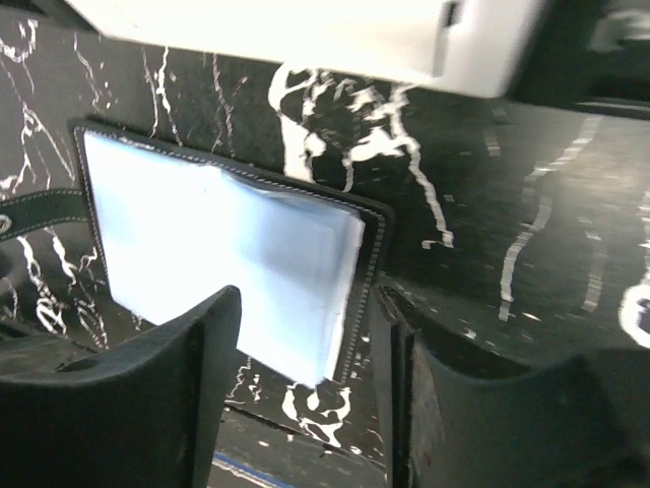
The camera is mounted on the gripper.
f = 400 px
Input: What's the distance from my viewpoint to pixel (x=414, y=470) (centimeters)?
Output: About 9.2 centimeters.
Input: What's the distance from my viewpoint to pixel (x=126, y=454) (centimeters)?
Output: About 6.5 centimeters.
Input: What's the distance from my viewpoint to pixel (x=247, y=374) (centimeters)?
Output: About 24.1 centimeters.
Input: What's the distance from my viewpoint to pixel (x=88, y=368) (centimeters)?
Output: About 7.2 centimeters.
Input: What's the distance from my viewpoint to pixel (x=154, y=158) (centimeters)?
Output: About 17.3 centimeters.
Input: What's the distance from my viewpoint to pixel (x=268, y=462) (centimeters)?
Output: About 29.1 centimeters.
